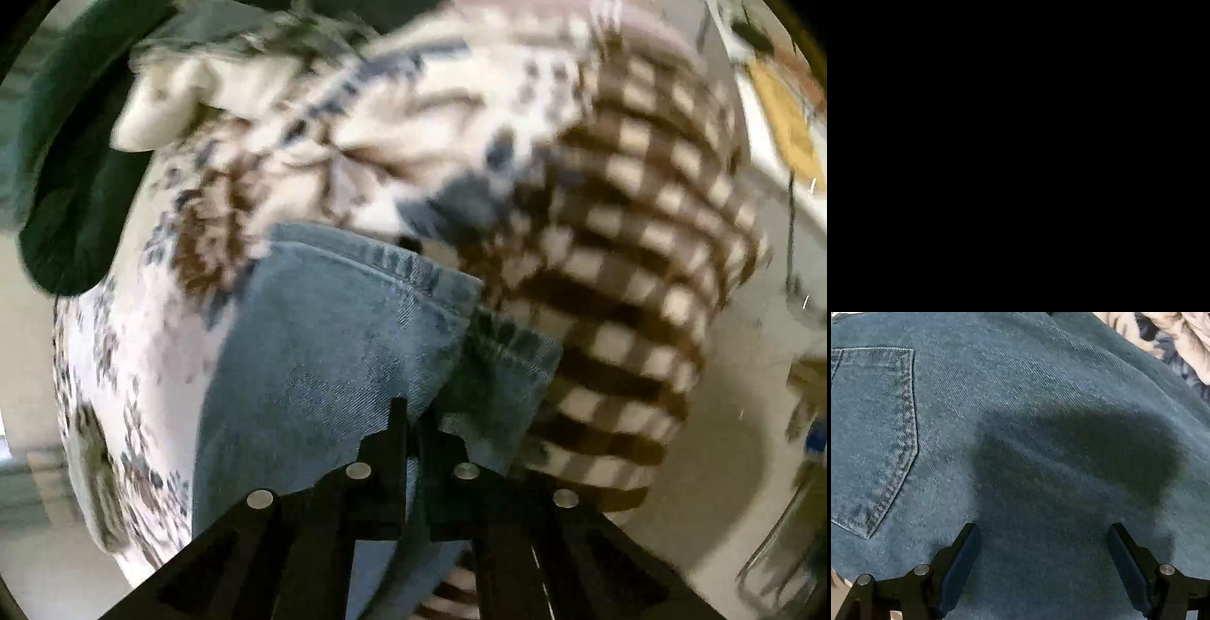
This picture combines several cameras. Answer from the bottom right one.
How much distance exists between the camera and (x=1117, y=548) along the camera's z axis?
0.090 m

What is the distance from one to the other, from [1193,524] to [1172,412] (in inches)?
2.87

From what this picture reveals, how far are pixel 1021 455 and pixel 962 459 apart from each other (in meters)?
0.030

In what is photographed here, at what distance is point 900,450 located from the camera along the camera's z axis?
0.107 meters

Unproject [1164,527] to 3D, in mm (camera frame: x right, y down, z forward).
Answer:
(82, 36, 101)

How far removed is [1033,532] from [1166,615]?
0.238 ft

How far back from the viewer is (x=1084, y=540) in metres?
0.103

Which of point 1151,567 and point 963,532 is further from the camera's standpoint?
point 963,532

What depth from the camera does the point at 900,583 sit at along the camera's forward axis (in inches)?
2.62

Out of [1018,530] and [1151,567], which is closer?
[1151,567]

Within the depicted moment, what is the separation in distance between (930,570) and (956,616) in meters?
0.053

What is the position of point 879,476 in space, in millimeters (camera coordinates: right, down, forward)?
(-82, 5, 106)

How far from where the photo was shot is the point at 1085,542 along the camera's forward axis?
103 mm

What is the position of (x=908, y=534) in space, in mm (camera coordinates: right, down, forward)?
(-63, 37, 105)

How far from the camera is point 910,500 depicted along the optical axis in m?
0.106

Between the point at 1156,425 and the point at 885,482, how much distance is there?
0.155 meters

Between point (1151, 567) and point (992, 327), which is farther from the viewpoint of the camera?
point (992, 327)

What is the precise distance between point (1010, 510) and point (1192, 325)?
0.623 ft

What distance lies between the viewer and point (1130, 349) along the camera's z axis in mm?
110

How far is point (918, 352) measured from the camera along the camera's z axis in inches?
4.35

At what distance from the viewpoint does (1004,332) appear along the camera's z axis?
107 mm
